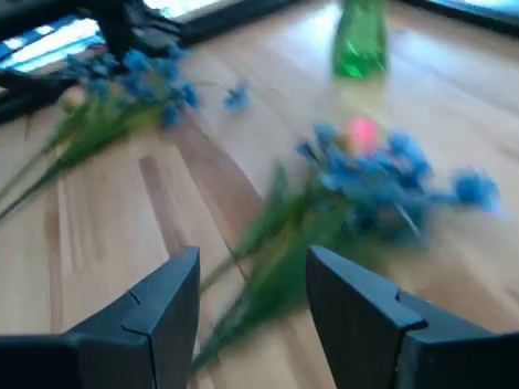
(1) Would shifting the gripper slightly leftward, as seen by the camera, bring it nearer to the green vase?
1. no
2. yes
Solution: 1
(2) On which side should I place a label so it stays clear of the green vase, right or left?
1. left
2. right
Solution: 1
